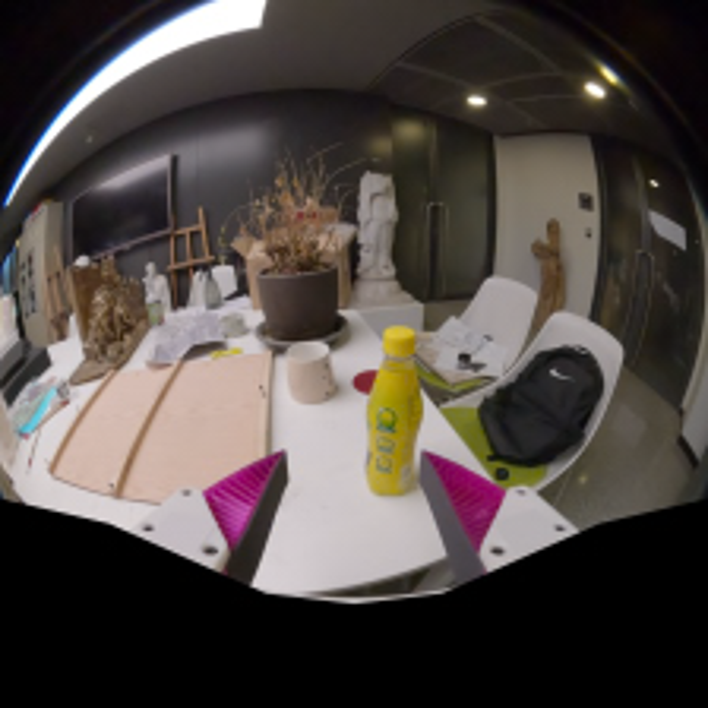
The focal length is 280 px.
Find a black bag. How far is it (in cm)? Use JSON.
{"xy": [545, 406], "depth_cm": 67.3}
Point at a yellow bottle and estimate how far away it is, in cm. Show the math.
Pixel: (393, 415)
Edge pixels: (368, 410), (421, 410)
Span in pixels = 421 - 368 = 53 px
Actual span ~ 5.7 cm
Depth = focal length * actual span / span in pixels = 280 * 5.7 / 53 = 30.1 cm
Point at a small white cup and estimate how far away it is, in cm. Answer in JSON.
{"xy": [311, 374], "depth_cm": 50.2}
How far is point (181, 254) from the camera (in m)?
2.248
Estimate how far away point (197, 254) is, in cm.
230.4
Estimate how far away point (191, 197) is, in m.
2.027
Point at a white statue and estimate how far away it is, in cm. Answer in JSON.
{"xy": [377, 232], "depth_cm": 232.6}
